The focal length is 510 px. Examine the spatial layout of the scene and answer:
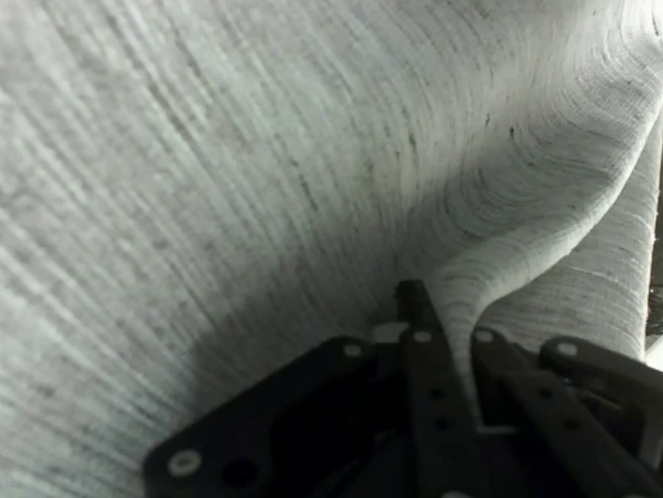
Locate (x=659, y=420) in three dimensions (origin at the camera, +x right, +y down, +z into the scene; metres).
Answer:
(0.066, 0.034, 0.102)

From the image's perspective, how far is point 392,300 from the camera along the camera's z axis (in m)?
0.168

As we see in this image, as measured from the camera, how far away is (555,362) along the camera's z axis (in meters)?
0.118

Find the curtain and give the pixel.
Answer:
(159, 172)

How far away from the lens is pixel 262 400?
10.2cm

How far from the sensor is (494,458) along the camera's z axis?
0.089 m

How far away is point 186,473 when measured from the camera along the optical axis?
0.084m

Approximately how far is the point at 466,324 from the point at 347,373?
0.131ft

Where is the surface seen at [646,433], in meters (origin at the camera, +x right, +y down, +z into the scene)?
(0.064, 0.037, 0.103)

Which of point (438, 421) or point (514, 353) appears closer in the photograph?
point (438, 421)

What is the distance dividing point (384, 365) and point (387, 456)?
35 millimetres

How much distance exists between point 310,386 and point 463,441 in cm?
3.4

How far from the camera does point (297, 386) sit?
10.6cm

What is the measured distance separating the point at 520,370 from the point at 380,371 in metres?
0.032

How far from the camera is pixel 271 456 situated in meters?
0.093

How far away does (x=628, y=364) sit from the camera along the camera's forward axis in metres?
0.114

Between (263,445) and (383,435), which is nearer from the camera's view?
(263,445)
